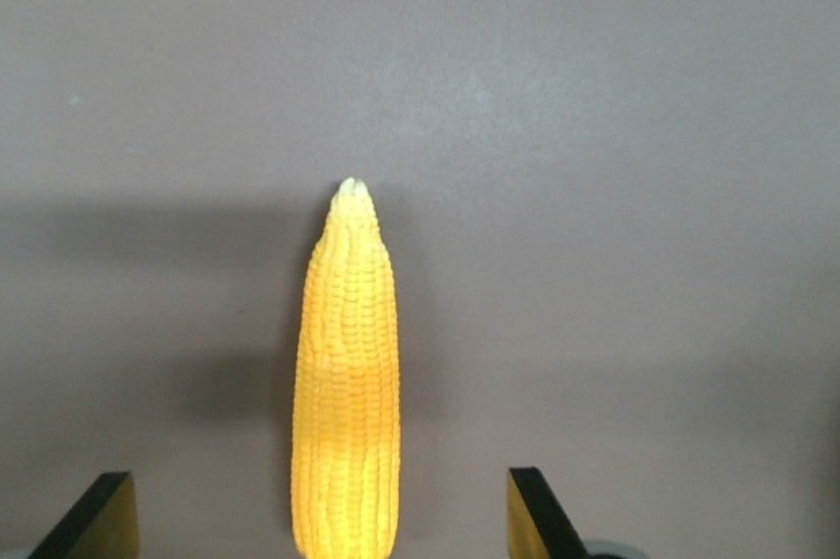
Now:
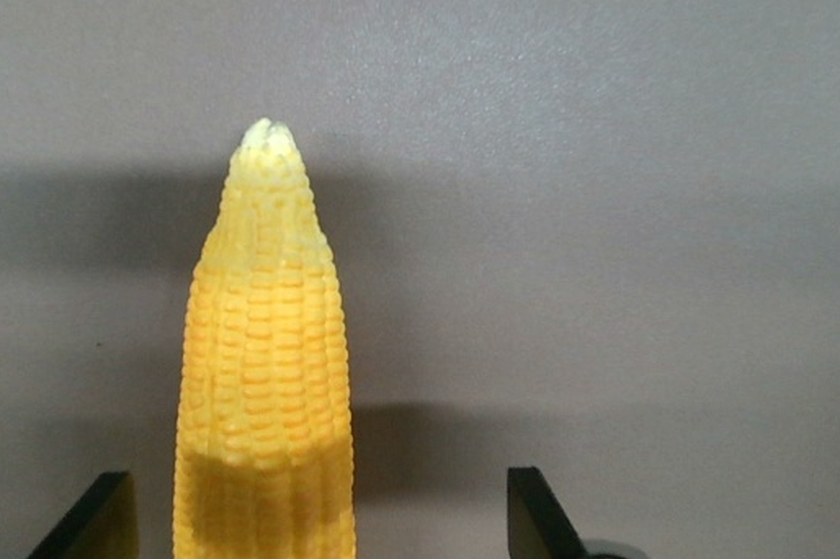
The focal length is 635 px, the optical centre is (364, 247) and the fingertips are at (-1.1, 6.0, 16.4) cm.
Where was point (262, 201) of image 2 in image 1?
[351, 225]
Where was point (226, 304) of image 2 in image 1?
[332, 283]
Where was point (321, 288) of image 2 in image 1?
[386, 274]
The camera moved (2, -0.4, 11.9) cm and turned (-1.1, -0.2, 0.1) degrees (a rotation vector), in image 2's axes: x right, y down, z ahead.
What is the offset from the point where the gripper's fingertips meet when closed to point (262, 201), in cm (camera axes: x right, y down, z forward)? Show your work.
Same point in image 1: (351, 225)
Lens distortion: small
With the camera's turn undone = (351, 225) rotated by (1.1, 0.2, -0.1) degrees = (353, 213)
Shift in x = 353 − 262 = 91 px
Pixels from centre = 353 − 364 = -11 px
Depth = (focal length × move right − pixels from centre × move ahead) ÷ shift = (635 × 2 − (-11) × 11.9) ÷ 91 = (1270 − (-130.9)) ÷ 91 = 1400.9 ÷ 91 = 15.4 cm
Right of the camera = (x − centre x) × depth ÷ focal length = (262 − 364) × 15.4 ÷ 635 = -2.5 cm
Down from the camera = (y − centre y) × depth ÷ focal length = (201 − 247) × 15.4 ÷ 635 = -1.1 cm
From the fingertips = (right, down, depth) − fingertips = (-2.5, -1.1, 15.4) − (-1.1, 6.0, 16.4) = (-1.4, -7.1, -1.0) cm
Would the fingertips close on that exact spot? no
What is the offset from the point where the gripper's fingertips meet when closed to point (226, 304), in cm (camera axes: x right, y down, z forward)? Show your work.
Same point in image 1: (332, 283)
Lens distortion: small
With the camera's turn undone = (332, 283) rotated by (1.1, 0.2, -0.1) degrees = (334, 271)
Shift in x = 334 − 226 = 108 px
Pixels from centre = 334 − 364 = -30 px
Depth = (focal length × move right − pixels from centre × move ahead) ÷ shift = (635 × 2 − (-30) × 11.9) ÷ 108 = (1270 − (-357)) ÷ 108 = 1627 ÷ 108 = 15.1 cm
Right of the camera = (x − centre x) × depth ÷ focal length = (226 − 364) × 15.1 ÷ 635 = -3.3 cm
Down from the camera = (y − centre y) × depth ÷ focal length = (304 − 247) × 15.1 ÷ 635 = 1.4 cm
From the fingertips = (right, down, depth) − fingertips = (-3.3, 1.4, 15.1) − (-1.1, 6.0, 16.4) = (-2.2, -4.6, -1.3) cm
Would the fingertips close on that exact spot? no
